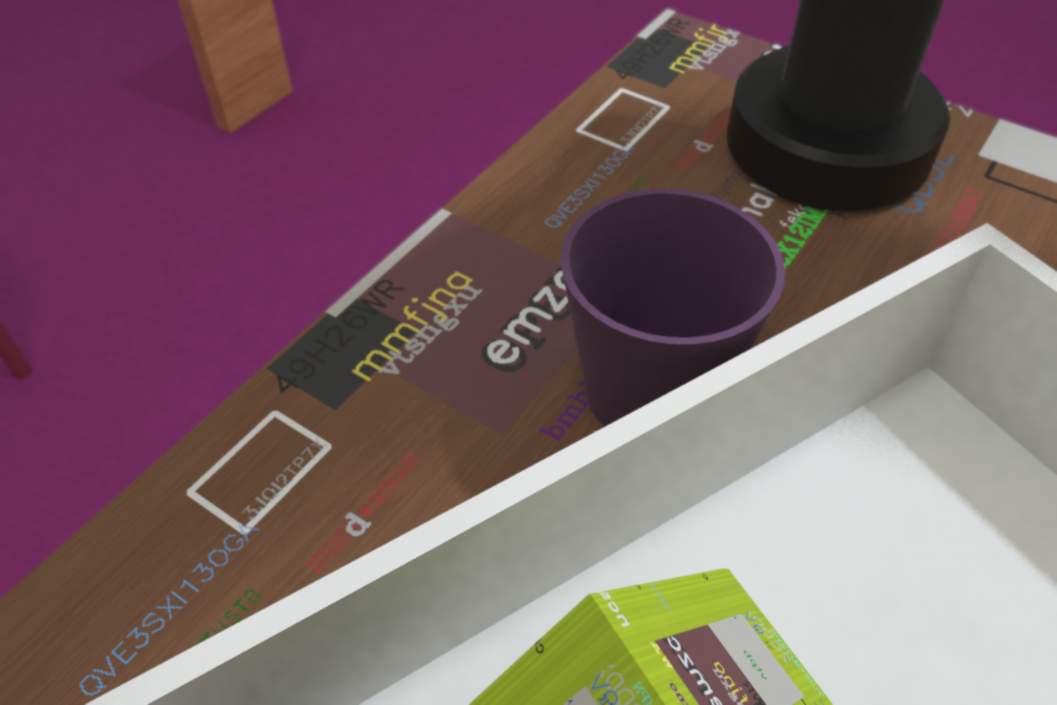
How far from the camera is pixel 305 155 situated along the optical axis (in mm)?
1766

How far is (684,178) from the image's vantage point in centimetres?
49.0

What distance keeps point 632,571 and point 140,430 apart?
3.860ft

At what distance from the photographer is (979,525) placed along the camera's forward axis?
1.155 ft

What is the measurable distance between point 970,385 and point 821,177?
0.419 ft

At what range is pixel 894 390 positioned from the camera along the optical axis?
0.394 m

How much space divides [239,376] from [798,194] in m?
1.115

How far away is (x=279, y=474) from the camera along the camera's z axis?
372mm

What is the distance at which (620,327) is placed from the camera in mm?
319

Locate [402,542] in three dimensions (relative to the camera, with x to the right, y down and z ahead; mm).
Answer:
(-36, 55, 268)

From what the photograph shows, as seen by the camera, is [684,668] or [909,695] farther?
[909,695]

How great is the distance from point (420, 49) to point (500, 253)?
1673mm

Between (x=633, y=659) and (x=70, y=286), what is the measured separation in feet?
5.186

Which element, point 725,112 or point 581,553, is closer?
point 581,553

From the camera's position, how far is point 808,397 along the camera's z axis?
13.76 inches

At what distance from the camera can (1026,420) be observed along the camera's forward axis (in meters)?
0.368

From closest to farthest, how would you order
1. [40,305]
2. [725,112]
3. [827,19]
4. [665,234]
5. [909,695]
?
1. [909,695]
2. [665,234]
3. [827,19]
4. [725,112]
5. [40,305]

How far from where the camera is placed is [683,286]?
39.0 cm

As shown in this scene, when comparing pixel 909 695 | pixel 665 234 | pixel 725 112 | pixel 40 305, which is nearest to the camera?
pixel 909 695

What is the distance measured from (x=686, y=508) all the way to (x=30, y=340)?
1396 millimetres

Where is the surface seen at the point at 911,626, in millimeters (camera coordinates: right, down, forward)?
(134, 96, 326)

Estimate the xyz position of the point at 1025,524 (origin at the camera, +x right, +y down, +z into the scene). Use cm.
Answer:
(18.8, 6.5, 35.2)

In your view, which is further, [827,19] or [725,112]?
[725,112]
